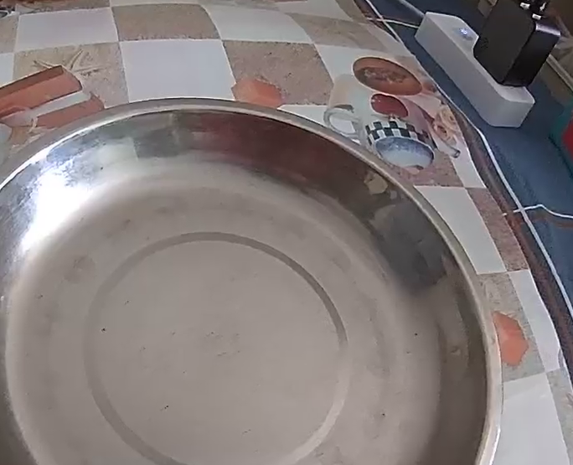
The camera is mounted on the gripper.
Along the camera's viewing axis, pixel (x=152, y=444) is 7.0 inches out.
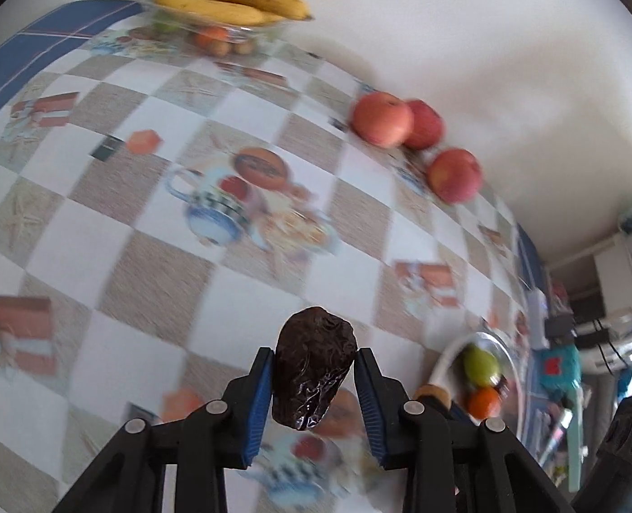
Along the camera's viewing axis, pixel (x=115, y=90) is 7.1 inches out.
